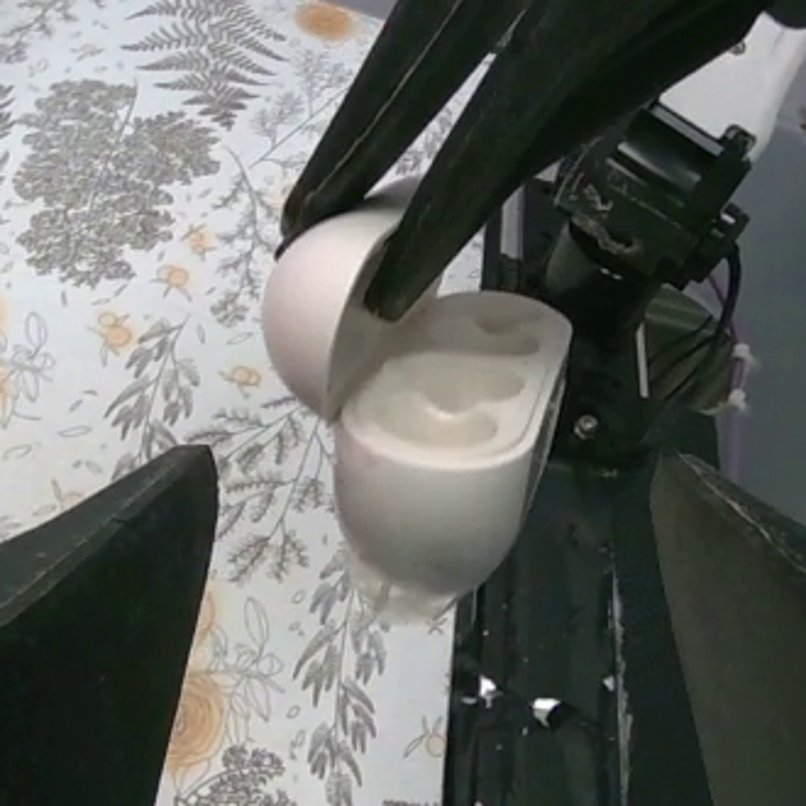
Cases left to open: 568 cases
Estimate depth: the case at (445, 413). about 11.7 cm
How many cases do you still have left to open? I have 568 cases left to open.
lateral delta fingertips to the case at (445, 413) right by 0.2 cm
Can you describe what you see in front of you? A small white case with a hinged lid is open, and a pair of dark gripper fingers reaches in from above to its lid. Behind it is a surface covered in a floral and leaf pattern, with black mechanical parts on the right. My own two dark jaws show at the lower left and lower right.
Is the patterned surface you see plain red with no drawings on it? No, it is a pale surface with grey plants and orange flowers on it.
